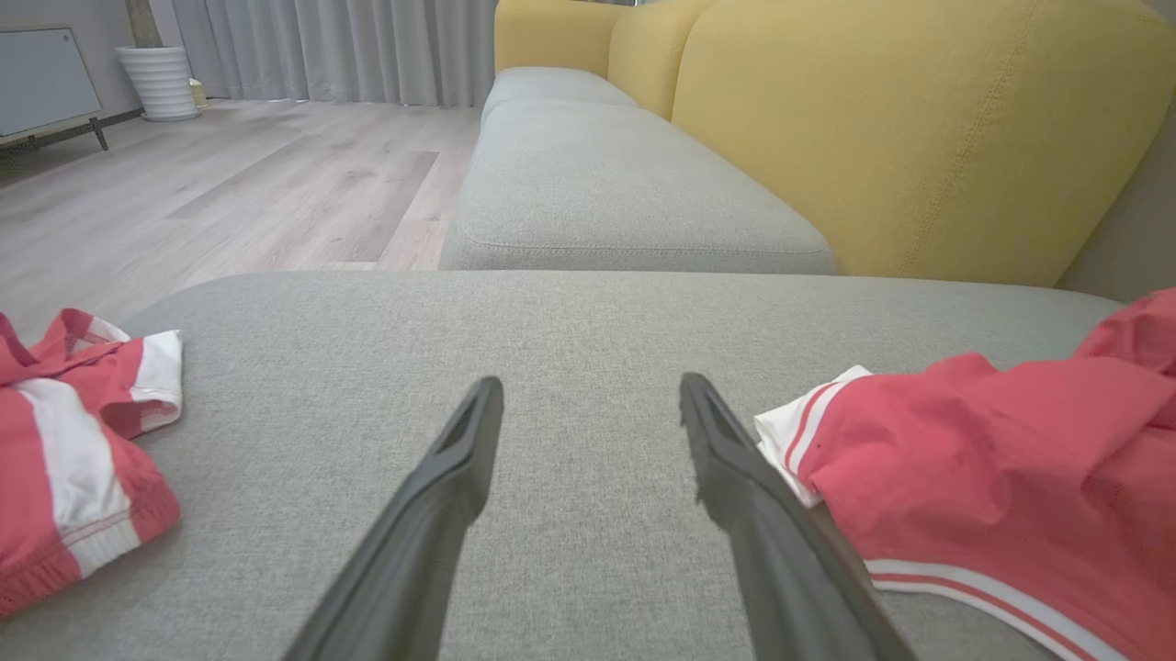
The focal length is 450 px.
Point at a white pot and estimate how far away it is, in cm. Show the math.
Location: (157, 65)
Endpoints: (134, 87), (189, 75)
Span in the image = sqrt((189 - 134)^2 + (87 - 75)^2) = 56 px
Actual span ≈ 28.8 cm
Distance from the camera = focal length * actual span / span in the image = 450 * 28.8 / 56 = 231.4 cm
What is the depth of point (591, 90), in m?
1.776
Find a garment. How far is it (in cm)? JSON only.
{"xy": [87, 384], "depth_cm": 22.4}
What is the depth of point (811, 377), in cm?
29.2
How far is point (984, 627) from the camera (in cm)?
17.6
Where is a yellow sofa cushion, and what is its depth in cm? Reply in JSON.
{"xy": [941, 120], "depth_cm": 53.0}
